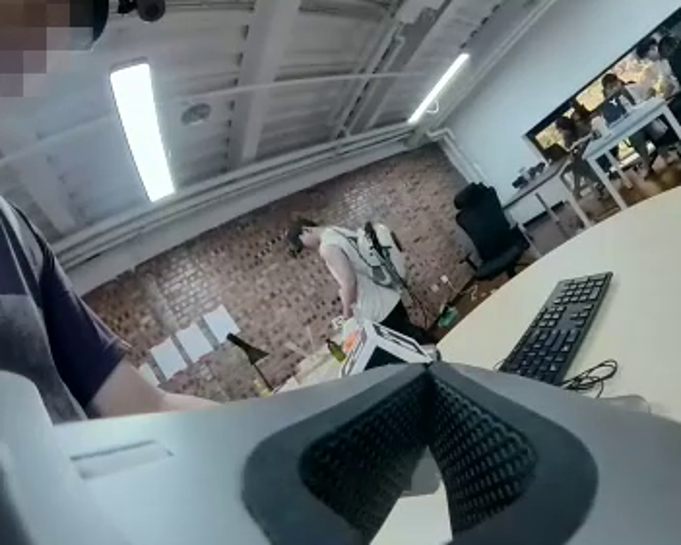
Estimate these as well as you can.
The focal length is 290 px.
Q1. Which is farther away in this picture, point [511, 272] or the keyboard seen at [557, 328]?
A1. Point [511, 272] is further away.

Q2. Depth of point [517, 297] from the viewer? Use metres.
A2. That's 0.697 metres.

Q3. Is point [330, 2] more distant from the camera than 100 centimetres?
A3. Yep

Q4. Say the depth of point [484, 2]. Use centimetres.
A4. Estimated at 250.0 centimetres.

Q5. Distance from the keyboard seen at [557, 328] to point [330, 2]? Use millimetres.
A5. Around 2781 millimetres, point to point.

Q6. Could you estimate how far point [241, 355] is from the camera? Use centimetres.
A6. Around 289.3 centimetres.

